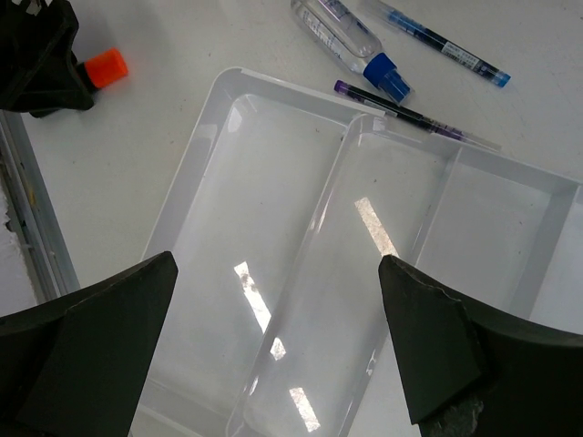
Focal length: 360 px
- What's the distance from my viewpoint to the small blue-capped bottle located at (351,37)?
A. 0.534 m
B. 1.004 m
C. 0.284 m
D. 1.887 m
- C. 0.284 m
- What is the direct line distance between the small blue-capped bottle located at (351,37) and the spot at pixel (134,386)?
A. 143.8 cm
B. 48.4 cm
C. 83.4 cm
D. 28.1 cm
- D. 28.1 cm
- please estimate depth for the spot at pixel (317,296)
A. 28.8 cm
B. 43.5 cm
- A. 28.8 cm
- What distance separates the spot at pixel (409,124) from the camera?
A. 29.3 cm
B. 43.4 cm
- A. 29.3 cm
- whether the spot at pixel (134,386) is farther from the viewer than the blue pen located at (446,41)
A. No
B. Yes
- A. No
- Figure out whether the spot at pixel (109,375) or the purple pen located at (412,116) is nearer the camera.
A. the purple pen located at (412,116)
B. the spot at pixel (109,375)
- B. the spot at pixel (109,375)
